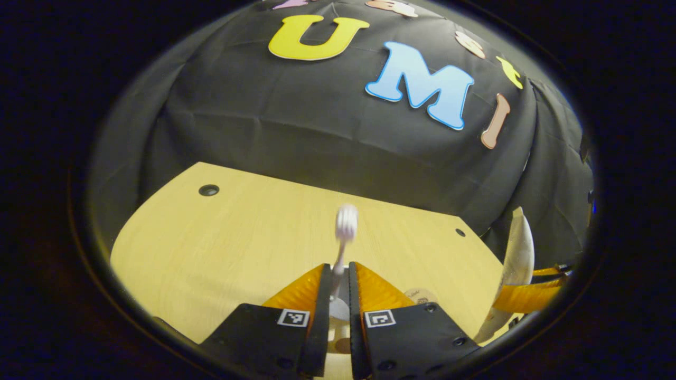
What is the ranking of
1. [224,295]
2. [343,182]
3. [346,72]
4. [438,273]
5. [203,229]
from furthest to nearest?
1. [343,182]
2. [346,72]
3. [438,273]
4. [203,229]
5. [224,295]

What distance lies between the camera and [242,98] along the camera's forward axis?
1.379ft

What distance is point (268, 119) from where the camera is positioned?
47.2 centimetres

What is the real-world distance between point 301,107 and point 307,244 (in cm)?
45.3

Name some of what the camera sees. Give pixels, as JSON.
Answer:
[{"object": "white-headed toothbrush", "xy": [346, 224]}]

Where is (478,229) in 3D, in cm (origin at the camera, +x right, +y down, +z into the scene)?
(93.3, 27.4, 80.7)

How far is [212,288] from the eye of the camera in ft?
0.52

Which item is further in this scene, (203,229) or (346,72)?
(346,72)

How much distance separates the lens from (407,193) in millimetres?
652

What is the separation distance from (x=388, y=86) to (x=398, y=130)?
0.600 ft

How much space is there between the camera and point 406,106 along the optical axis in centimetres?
48.0

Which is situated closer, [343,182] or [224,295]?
[224,295]

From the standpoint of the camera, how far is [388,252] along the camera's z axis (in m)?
0.37

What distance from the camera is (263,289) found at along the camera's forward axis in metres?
0.20

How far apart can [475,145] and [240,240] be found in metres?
0.93

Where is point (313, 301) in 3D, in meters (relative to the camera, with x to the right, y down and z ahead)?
(-0.014, 0.072, 0.079)

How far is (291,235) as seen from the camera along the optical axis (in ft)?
1.09

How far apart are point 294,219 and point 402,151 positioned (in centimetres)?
45.0
